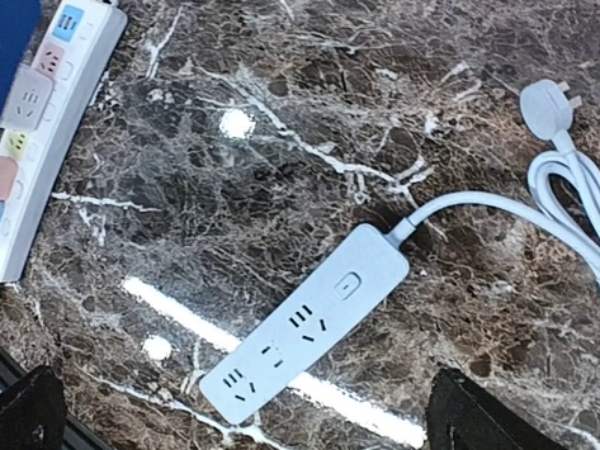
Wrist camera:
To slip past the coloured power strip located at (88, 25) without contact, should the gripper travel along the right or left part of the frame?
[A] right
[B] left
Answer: [A] right
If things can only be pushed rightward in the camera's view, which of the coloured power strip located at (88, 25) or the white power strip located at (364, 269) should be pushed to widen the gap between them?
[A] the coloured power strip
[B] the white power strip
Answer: [B] the white power strip
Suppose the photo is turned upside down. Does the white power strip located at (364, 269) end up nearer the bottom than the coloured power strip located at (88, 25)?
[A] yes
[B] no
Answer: [B] no
